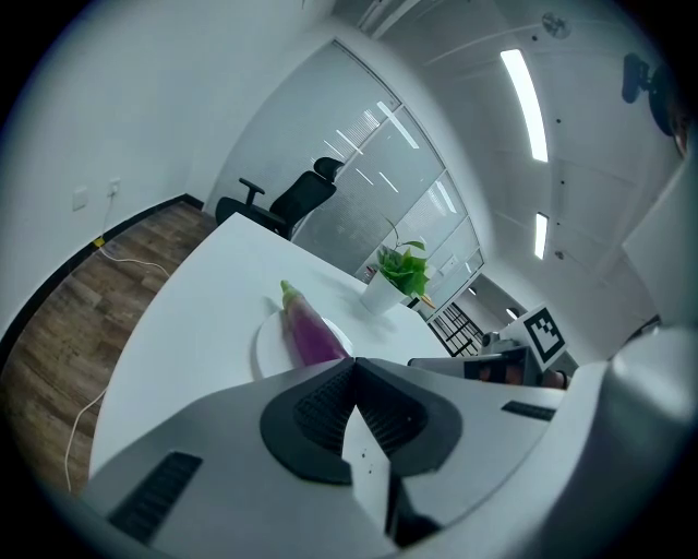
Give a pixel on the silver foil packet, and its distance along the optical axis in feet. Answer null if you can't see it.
null
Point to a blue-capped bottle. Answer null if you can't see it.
null
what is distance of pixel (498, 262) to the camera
11.0 ft
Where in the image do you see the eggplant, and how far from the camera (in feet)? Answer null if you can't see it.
(311, 330), 0.6 ft
